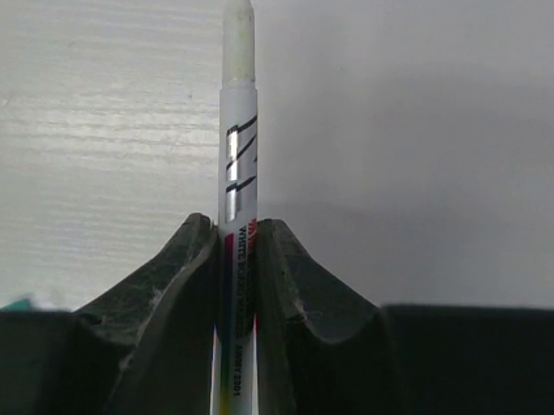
(1) dist pixel (214, 410) to pixel (28, 71)? I need it in inches. No need to be exact. Spell it out.
Solution: Five inches.
(2) Taking pixel (306, 319) as the closer one, how much farther is pixel (234, 261)? I need it in inches. No need to be exact. Spell it out.
Solution: Two inches.
(3) Depth check: which is nearer the camera, pixel (89, 316) or pixel (214, 410)?
Solution: Pixel (89, 316).
(4) Give me the direct distance from pixel (89, 316) to pixel (234, 261). I need it in inches. No need to be exact. Spell it out.
Solution: Two inches.
(5) Compute the norm of the vector from pixel (306, 319) to pixel (409, 223). I need it in inches. No need to be exact. Spell it out.
Solution: Five inches.
(6) What is the depth value of pixel (409, 223)? I need it in inches. No need to be exact. Spell it out.
Solution: Seven inches.
